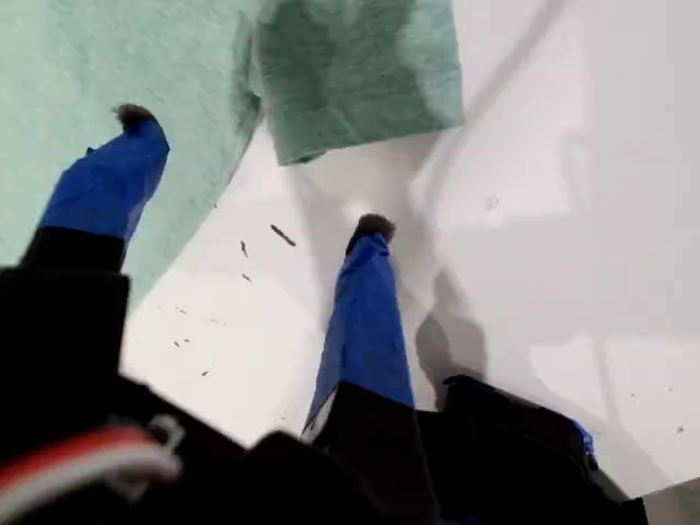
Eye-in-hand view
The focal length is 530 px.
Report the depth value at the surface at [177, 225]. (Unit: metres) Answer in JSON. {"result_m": 0.271}
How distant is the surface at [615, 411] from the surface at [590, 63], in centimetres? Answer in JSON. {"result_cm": 14.7}
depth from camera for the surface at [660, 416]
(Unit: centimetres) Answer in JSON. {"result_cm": 22.9}
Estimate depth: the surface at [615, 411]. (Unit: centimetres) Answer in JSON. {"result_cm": 23.4}
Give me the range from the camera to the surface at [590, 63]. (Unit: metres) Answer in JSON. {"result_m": 0.169}
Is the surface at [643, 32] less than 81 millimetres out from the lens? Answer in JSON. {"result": false}
